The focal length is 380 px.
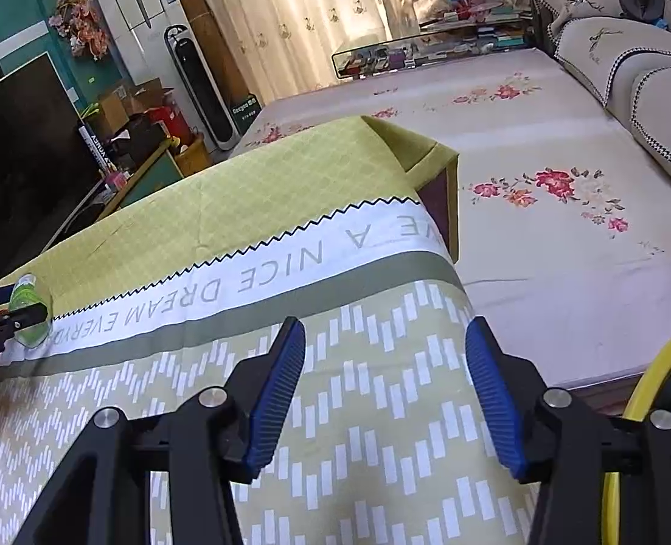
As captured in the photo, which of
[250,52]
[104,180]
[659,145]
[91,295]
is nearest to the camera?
[91,295]

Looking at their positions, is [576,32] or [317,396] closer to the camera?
[317,396]

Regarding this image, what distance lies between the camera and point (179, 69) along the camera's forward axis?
6.231 ft

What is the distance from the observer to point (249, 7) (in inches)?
82.14

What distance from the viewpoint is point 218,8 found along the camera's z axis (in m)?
2.098

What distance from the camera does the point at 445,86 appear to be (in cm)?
160.6

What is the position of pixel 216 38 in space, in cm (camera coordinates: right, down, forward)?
(-91.2, -162.7, 219.9)

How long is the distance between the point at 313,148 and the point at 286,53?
98.99 inches

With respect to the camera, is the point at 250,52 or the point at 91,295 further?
the point at 250,52

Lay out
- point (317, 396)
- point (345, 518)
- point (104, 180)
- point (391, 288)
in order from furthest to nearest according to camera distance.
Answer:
point (104, 180), point (391, 288), point (317, 396), point (345, 518)

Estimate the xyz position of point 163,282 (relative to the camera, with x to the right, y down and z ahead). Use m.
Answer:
(-0.141, 0.011, 0.283)

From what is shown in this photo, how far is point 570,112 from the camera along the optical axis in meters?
1.120

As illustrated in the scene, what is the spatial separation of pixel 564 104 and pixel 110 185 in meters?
2.121

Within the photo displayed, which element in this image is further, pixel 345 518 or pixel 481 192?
pixel 481 192

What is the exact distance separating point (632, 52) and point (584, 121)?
0.336m

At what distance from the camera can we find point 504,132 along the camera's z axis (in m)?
1.163

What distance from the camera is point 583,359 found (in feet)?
1.911

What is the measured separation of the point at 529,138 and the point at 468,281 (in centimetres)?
65.6

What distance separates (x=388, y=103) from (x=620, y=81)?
3.542ft

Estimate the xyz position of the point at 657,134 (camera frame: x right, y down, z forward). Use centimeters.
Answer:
(88.6, -36.7, 69.8)

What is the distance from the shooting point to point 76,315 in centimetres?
30.5

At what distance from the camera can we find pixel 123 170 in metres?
1.720

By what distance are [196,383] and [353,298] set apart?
4.21 inches
